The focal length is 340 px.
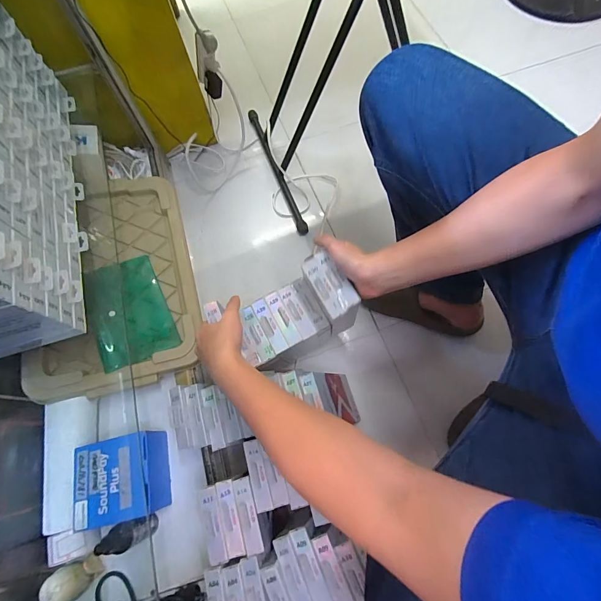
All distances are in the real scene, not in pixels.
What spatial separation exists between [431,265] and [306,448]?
27.5cm

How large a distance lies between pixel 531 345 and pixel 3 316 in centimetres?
63.8

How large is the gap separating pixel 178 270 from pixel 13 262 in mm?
372

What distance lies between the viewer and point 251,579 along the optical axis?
48.4 centimetres

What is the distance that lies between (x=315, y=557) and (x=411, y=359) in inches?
16.73

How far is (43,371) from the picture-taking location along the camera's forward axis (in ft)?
2.08

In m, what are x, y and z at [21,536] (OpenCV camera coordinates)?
(-0.463, 0.393, 0.573)

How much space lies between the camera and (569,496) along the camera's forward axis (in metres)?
0.33

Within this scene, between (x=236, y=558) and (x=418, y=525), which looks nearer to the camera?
(x=418, y=525)

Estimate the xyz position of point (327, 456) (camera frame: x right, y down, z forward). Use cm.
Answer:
(2.4, 14.0, 31.0)

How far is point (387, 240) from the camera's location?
2.965 ft

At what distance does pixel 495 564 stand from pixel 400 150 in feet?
1.44

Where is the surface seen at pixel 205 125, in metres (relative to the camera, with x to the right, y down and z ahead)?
(-0.266, -0.491, 0.966)

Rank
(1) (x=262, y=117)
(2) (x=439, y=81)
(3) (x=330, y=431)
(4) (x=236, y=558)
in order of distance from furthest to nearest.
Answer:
(1) (x=262, y=117), (4) (x=236, y=558), (2) (x=439, y=81), (3) (x=330, y=431)

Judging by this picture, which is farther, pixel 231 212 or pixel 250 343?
pixel 231 212

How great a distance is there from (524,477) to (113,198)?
0.92 meters

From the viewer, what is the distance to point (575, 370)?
0.28 meters

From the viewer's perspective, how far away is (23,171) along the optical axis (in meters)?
0.48

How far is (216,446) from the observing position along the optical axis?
1.830 ft

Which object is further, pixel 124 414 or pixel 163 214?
pixel 163 214

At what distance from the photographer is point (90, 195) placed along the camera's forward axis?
0.81 m

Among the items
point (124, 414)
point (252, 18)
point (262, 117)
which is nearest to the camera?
point (124, 414)

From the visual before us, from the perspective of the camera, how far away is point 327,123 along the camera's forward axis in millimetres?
1051
